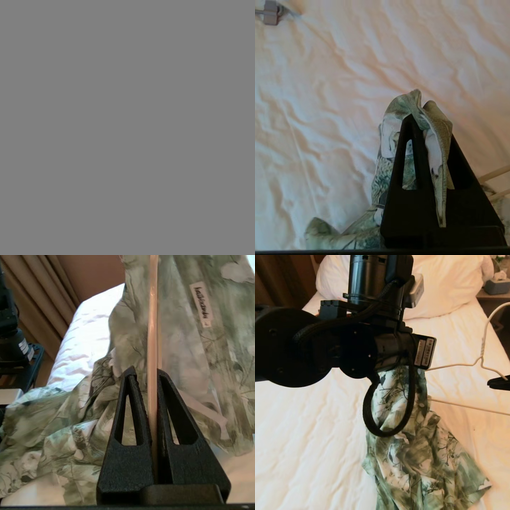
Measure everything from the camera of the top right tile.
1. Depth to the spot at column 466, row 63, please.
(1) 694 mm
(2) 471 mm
(2)
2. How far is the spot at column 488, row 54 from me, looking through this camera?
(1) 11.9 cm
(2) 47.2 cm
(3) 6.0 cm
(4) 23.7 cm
(2)
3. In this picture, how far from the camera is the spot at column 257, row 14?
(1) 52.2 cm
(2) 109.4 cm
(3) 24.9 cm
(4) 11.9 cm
(1)
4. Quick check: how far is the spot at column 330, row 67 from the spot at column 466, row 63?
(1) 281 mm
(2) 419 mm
(1)
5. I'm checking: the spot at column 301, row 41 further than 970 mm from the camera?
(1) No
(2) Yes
(1)
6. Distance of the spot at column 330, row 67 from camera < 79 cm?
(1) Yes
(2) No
(1)
